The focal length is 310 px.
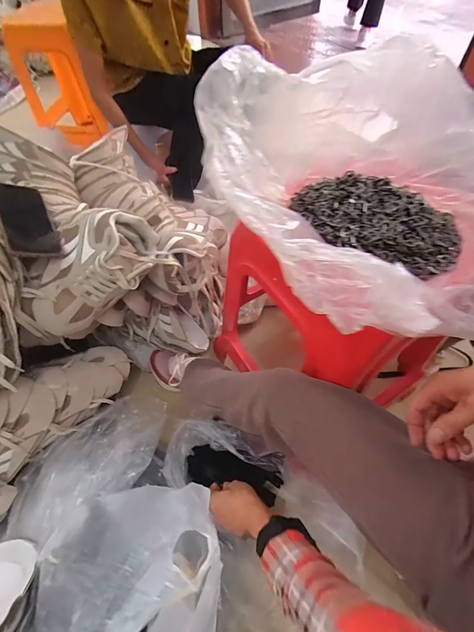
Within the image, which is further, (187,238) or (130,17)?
(130,17)

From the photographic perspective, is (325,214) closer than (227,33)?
Yes

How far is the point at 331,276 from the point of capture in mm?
273

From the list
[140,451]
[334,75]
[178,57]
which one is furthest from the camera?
[178,57]

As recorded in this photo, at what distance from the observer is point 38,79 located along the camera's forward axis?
1905mm

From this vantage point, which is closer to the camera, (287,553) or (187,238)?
(287,553)

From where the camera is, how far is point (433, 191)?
45.4 cm

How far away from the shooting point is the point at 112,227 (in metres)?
0.50

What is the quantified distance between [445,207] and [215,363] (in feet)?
1.67

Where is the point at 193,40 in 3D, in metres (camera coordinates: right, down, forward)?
(-0.267, -1.674, 1.857)

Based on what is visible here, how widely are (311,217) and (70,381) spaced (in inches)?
20.75

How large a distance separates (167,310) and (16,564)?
1.751 feet

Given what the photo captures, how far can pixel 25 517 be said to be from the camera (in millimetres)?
528

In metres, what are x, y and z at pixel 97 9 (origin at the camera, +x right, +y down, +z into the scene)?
(-0.352, -0.771, 0.770)

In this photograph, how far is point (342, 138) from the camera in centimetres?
39.4

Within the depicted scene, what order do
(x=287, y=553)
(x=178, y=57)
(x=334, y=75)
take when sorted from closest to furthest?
(x=287, y=553), (x=334, y=75), (x=178, y=57)

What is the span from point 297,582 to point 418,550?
0.13 meters

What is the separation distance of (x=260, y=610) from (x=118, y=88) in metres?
1.33

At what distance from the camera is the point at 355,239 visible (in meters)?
0.40

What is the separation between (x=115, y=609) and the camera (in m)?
0.34

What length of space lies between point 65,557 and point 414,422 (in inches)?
20.10

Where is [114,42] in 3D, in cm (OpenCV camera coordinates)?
(-33.9, -75.5, 84.3)

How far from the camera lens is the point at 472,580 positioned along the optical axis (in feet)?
0.98
